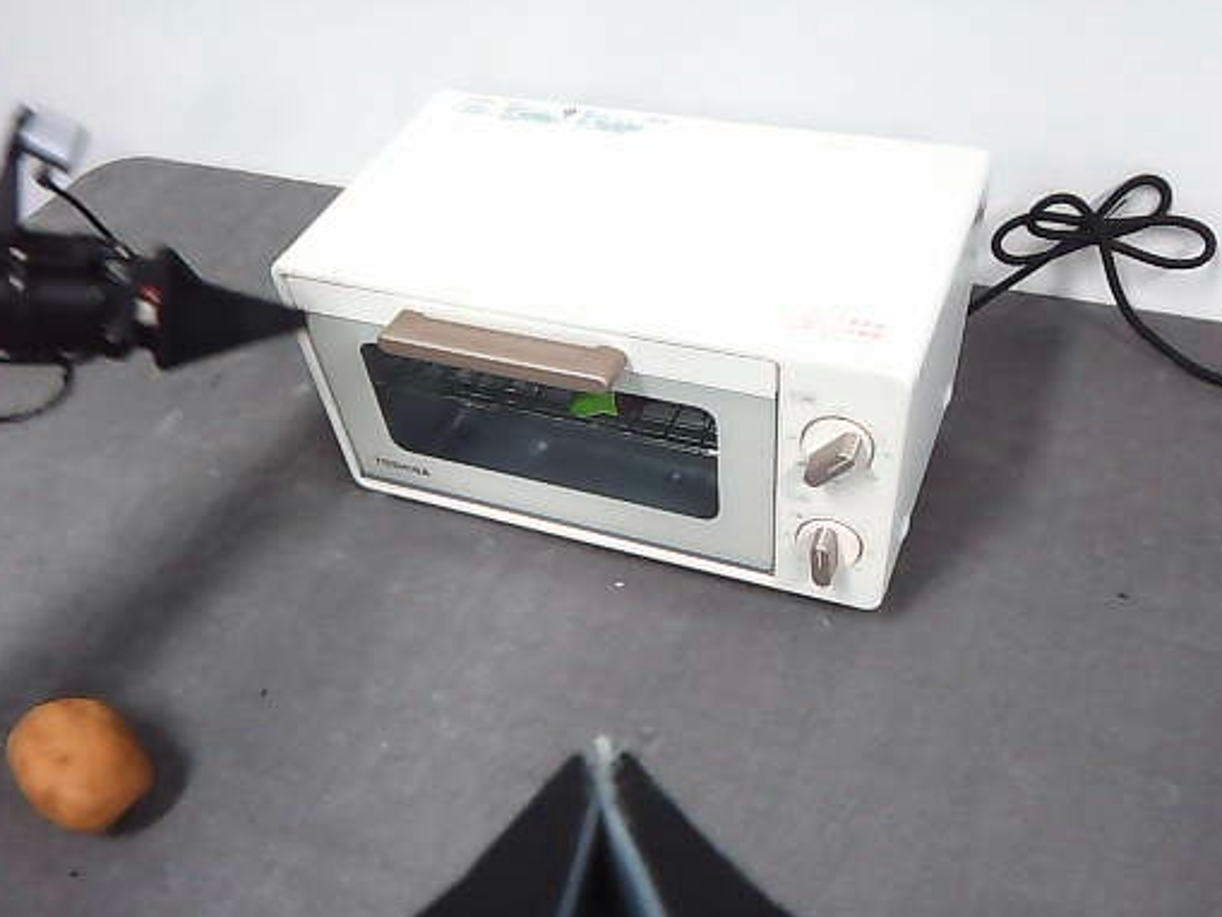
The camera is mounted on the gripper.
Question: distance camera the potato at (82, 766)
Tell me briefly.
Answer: 23.0 in, roughly.

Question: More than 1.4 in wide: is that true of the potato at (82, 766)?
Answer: yes

